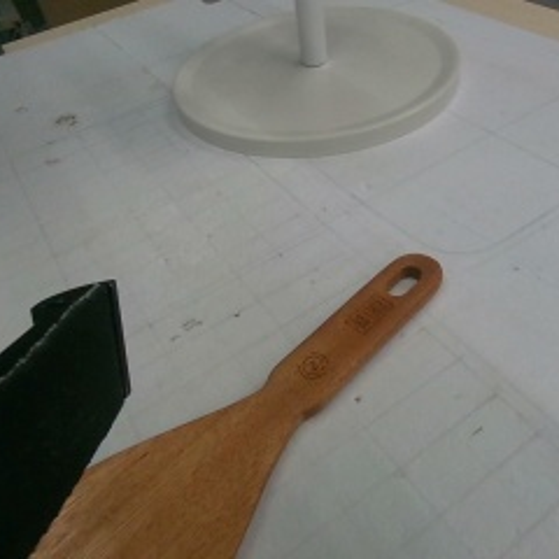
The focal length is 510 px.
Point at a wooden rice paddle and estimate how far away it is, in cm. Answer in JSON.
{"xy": [161, 504], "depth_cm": 16.9}
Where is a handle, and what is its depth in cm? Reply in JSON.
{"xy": [320, 366], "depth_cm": 19.6}
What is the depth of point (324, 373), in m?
0.194
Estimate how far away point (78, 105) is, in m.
0.391
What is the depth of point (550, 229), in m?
0.246
